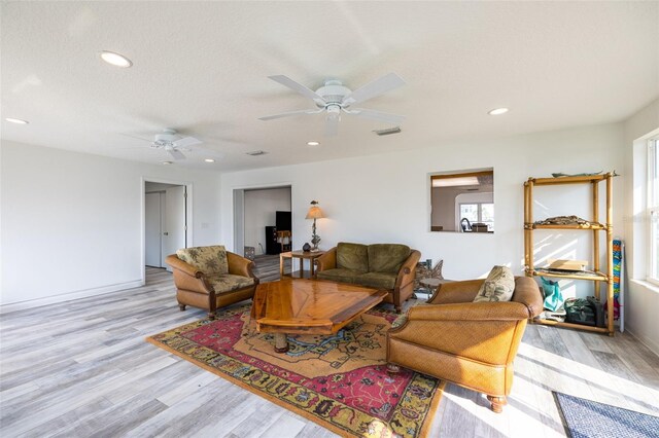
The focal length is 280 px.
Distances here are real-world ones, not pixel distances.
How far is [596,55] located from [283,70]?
217 cm

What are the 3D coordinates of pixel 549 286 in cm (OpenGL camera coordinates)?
(274, -84, -350)

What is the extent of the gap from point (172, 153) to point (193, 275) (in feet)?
5.51

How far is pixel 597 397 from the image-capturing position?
6.60 feet

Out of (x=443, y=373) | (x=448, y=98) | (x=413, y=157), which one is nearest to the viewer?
(x=443, y=373)

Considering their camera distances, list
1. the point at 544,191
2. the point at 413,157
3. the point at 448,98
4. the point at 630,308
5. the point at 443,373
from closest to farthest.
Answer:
the point at 443,373, the point at 448,98, the point at 630,308, the point at 544,191, the point at 413,157

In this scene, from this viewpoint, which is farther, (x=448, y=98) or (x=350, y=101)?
(x=448, y=98)

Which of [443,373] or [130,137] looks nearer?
[443,373]

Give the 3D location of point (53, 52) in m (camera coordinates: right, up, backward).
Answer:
(-1.84, 1.10, -1.86)

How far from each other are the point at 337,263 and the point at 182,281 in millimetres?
2361

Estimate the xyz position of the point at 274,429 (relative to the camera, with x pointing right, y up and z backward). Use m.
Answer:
(-0.34, -1.29, -1.72)

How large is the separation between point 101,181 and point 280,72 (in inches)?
183

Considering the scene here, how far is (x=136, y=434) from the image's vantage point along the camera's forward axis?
1690 millimetres

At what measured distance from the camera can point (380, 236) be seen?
495 cm

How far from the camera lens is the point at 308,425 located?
175 cm

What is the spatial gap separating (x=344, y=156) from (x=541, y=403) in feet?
13.8

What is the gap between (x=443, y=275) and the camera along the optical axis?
14.4 feet

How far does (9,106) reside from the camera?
2.75 m

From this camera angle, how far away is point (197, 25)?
1610 mm

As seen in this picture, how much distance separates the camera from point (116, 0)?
1.42 m

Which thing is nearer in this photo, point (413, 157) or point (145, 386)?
point (145, 386)

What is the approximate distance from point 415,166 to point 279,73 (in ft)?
10.1

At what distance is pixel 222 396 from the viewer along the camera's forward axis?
80.4 inches
